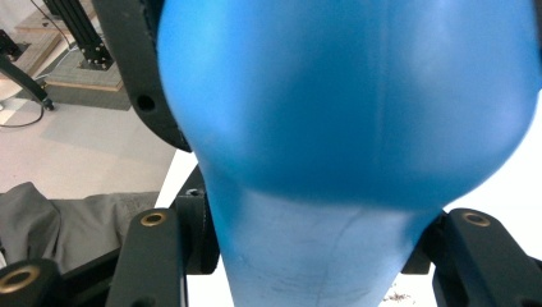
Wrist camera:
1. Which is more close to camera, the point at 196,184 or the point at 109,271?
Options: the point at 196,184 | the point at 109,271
the point at 109,271
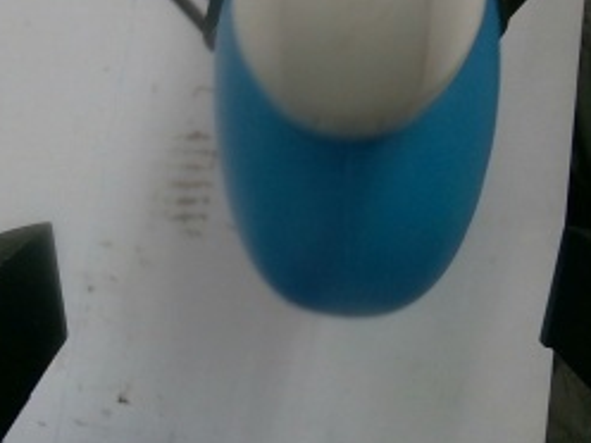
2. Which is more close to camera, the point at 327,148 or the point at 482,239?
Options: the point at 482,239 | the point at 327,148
the point at 327,148
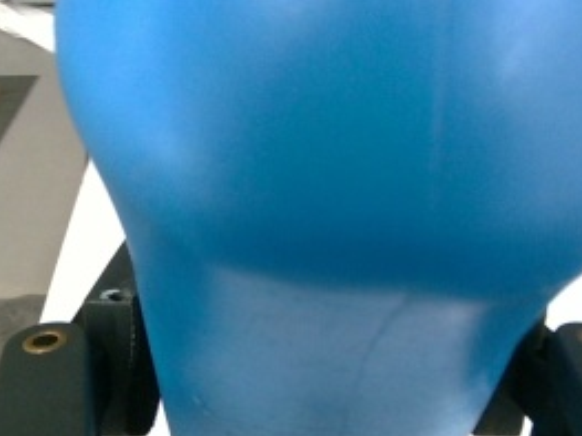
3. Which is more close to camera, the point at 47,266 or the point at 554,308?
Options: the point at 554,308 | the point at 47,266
the point at 554,308
